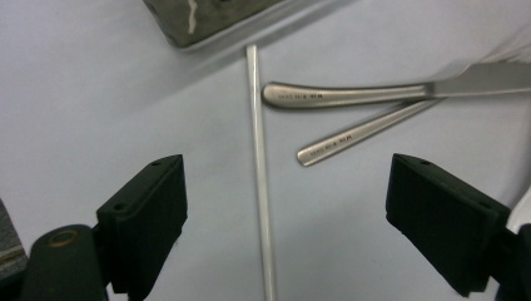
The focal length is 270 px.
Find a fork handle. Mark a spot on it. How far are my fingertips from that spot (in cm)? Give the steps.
Where the fingertips would meet: pixel (288, 168), depth: about 11.4 cm
Fork handle: pixel (286, 97), depth: about 18.4 cm
Ahead = object depth - fingertip depth = 18.4 - 11.4 = 7.0 cm
Right of the fingertips: about 0.4 cm
Down from the fingertips: about -4.4 cm
Total distance = sqrt(ahead^2 + right^2 + down^2) = sqrt(7.0^2 + 0.4^2 + (-4.4)^2) = 8.3 cm
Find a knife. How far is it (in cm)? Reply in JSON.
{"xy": [487, 78], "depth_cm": 17.9}
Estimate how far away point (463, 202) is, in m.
0.07
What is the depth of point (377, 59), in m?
0.19
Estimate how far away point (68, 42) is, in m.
0.18
